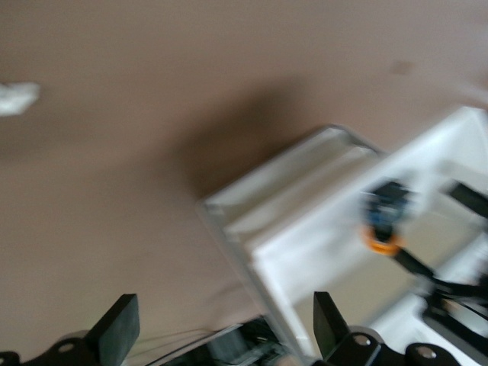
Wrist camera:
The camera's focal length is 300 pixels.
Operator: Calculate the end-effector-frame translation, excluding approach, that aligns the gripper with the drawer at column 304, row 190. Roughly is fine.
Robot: 10 cm to the right / 3 cm up.
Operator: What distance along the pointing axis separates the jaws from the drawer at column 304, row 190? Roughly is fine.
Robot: 28 cm.
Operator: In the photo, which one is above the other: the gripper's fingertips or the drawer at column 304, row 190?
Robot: The drawer at column 304, row 190.
